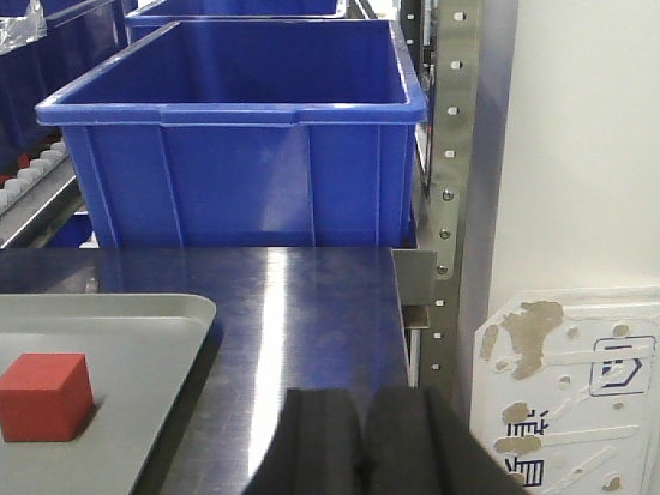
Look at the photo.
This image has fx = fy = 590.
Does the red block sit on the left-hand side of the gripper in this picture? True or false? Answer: True.
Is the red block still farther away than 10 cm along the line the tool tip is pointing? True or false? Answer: True.
